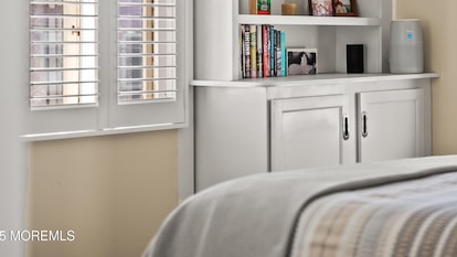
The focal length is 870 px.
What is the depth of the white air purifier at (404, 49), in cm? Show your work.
Edges: (405, 19), (406, 73)
True size ~ 33.1 cm
Size in the image = sqrt((406 - 405)**2 + (73 - 19)**2) = 54 px
Distance from the camera = focal length * true size / size in the image = 870 * 33.1 / 54 = 533.3 cm
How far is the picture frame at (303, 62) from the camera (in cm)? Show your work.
Edges: (287, 61), (316, 61)
True size ~ 17.7 cm
Size in the image = 316 - 287 = 29 px
Distance from the camera = focal length * true size / size in the image = 870 * 17.7 / 29 = 531.0 cm
